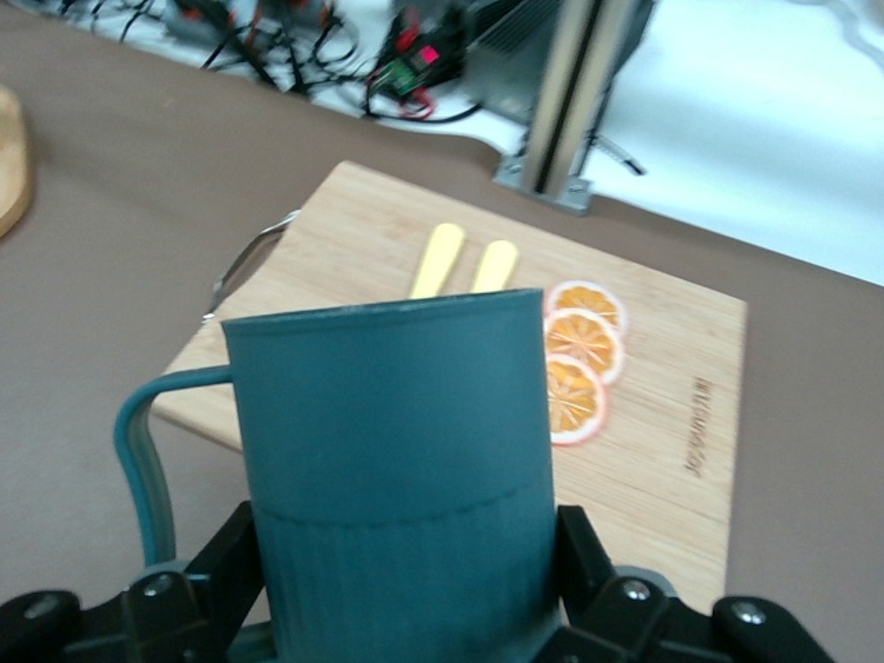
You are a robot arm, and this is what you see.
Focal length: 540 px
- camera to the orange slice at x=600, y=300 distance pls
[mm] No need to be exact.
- Around 371 mm.
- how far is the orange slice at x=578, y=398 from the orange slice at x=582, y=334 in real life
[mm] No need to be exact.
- I get 47 mm.
